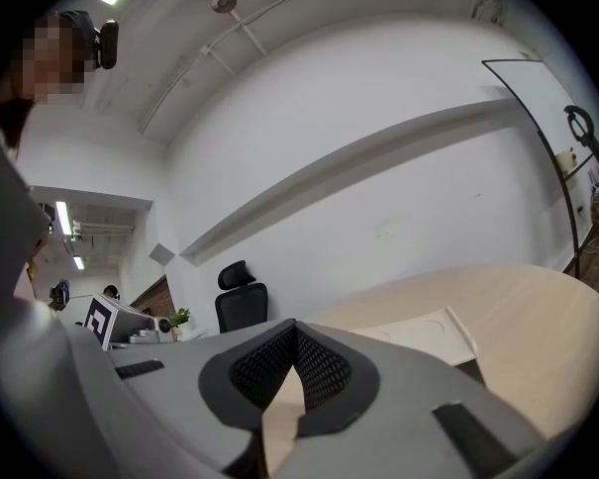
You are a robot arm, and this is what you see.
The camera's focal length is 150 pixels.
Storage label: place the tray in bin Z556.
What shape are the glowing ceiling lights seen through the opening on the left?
Long, thin strips
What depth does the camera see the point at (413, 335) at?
I'd say 20.6 centimetres.
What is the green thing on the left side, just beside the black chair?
A potted plant
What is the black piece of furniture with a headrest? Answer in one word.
Chair
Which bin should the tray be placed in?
Bin Z556
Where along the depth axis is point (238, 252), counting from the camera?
Somewhere near 106.8 centimetres.
